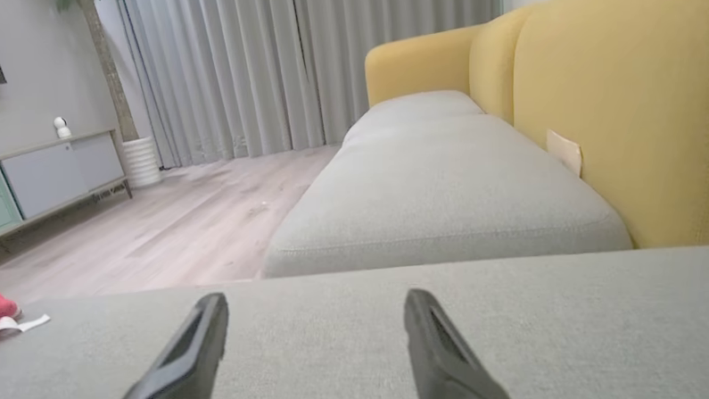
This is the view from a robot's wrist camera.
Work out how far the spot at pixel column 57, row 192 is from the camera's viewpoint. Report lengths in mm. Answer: 2437
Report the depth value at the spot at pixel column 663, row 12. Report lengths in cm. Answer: 62.1
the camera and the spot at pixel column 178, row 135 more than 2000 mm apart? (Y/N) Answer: Y
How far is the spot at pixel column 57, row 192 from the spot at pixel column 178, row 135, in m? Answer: 1.838
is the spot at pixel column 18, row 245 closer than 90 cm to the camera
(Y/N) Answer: N
